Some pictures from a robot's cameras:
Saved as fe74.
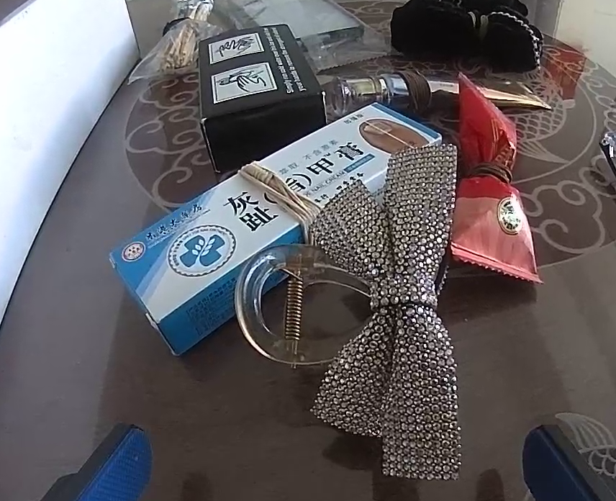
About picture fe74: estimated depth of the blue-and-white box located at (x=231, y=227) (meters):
0.153
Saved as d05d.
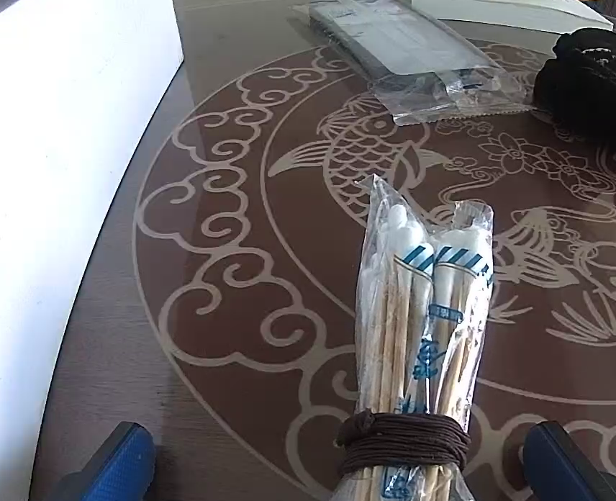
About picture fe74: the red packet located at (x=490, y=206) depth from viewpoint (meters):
0.149
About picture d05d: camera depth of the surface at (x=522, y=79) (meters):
0.245
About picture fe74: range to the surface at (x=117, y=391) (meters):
0.141
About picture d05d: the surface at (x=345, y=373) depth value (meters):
0.121
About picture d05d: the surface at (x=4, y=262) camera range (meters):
0.103
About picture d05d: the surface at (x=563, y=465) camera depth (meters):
0.076
